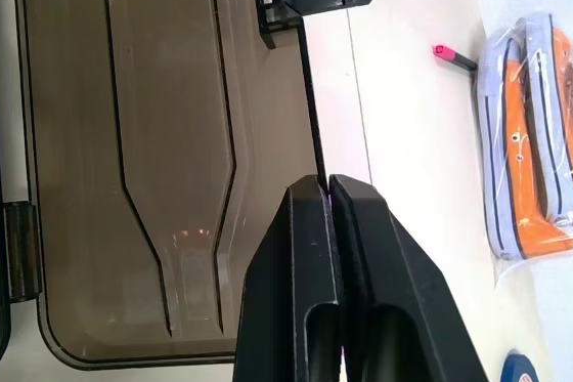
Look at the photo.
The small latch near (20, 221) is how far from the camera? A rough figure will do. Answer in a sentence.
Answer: The camera sees the small latch near (20, 221) at a depth of 13 cm.
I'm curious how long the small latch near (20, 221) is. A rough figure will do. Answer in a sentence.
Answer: End to end, the small latch near (20, 221) spans about 3 cm.
